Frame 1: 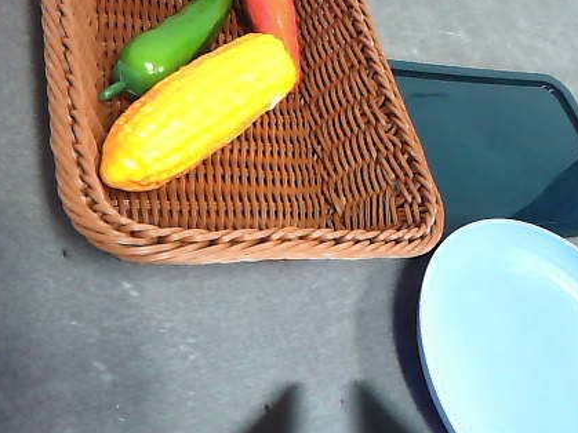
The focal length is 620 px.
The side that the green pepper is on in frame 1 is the left.
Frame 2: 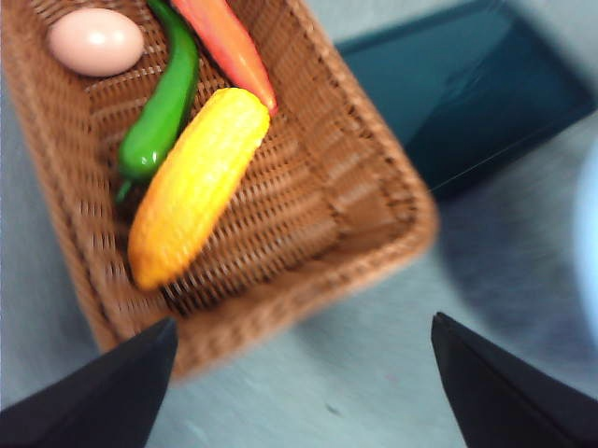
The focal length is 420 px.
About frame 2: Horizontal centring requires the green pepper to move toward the right.
